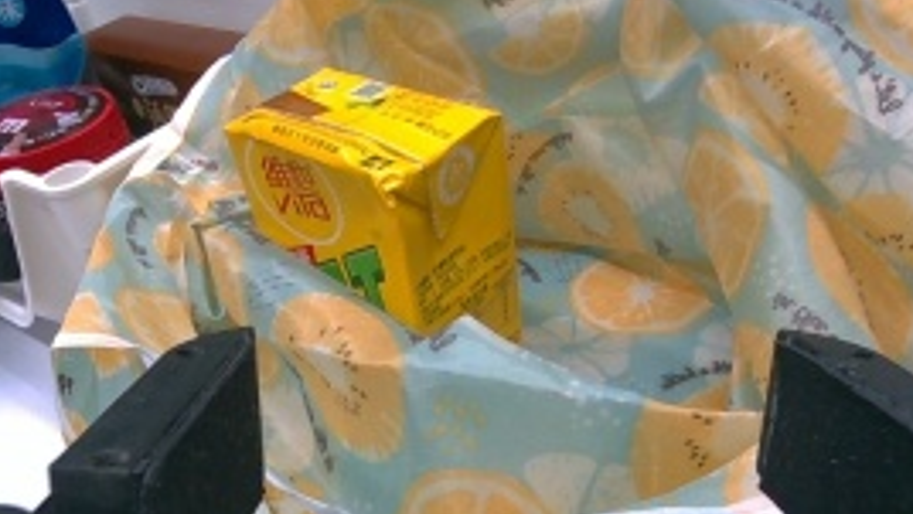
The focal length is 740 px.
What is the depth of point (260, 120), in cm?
19.3
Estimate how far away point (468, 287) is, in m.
0.200
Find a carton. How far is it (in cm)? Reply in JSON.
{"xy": [383, 209], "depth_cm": 17.1}
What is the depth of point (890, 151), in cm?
18.1
